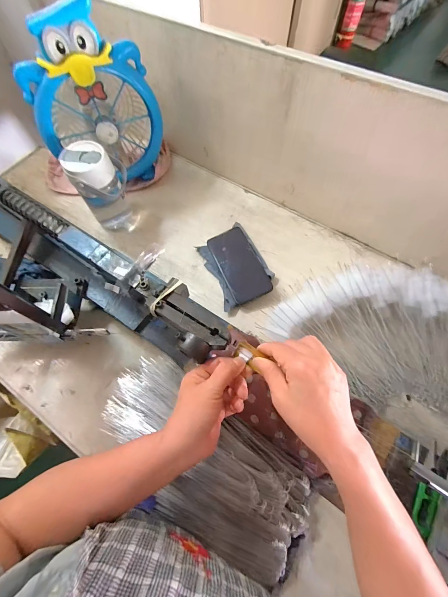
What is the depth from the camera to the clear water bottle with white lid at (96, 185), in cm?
54.7
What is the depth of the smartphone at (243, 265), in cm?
54.1
